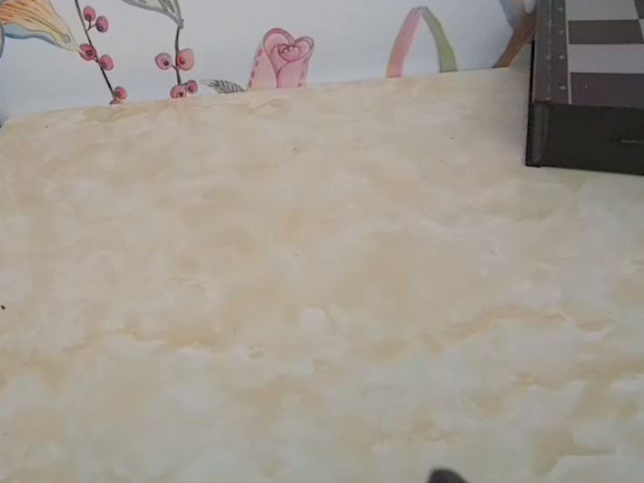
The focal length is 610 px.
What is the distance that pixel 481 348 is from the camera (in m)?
0.294

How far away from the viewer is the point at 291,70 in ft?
1.658

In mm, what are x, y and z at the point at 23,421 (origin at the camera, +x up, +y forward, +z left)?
(-76, 254, 130)

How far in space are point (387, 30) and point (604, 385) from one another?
0.295 metres

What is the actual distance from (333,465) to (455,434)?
0.152ft

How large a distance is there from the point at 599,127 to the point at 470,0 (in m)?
0.162

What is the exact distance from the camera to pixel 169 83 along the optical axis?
50.4 cm

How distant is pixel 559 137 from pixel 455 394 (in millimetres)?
164

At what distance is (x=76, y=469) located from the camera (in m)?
0.240

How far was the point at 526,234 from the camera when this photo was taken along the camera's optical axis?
34.8cm

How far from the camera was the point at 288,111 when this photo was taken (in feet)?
1.486

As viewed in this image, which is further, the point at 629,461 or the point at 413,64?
the point at 413,64

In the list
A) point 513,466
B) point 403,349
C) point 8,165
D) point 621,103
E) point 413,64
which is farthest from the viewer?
point 413,64

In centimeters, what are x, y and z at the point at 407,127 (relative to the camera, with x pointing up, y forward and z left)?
(7.1, 42.7, -4.9)

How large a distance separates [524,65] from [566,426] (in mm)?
283

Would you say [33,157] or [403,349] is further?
[33,157]

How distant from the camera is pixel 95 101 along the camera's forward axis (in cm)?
50.8

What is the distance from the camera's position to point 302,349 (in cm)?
29.0

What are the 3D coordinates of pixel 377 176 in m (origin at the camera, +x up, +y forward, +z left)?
(0.037, 0.387, -0.028)

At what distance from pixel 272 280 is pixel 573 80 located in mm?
195

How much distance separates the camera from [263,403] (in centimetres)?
26.9

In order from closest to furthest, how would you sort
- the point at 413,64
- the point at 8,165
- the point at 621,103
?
the point at 621,103, the point at 8,165, the point at 413,64
